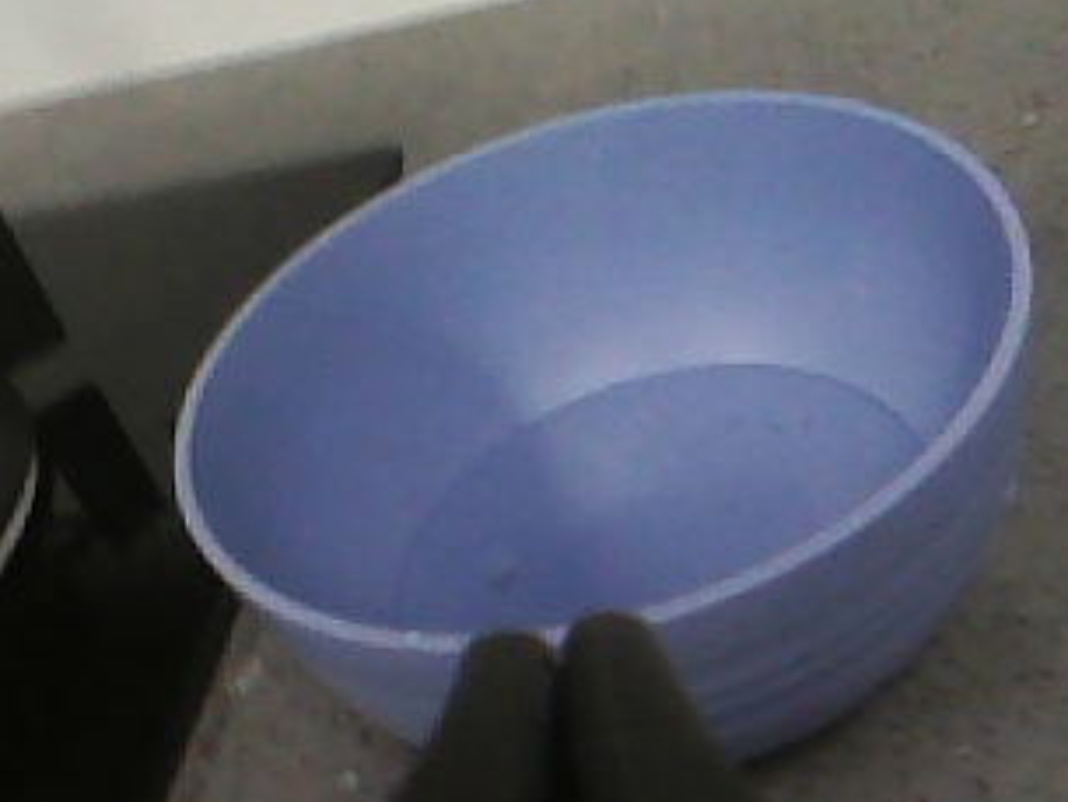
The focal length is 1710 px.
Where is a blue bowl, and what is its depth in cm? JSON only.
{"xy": [663, 358], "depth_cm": 36.4}
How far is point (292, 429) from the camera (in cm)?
32.8
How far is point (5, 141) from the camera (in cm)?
60.9
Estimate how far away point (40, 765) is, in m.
0.342
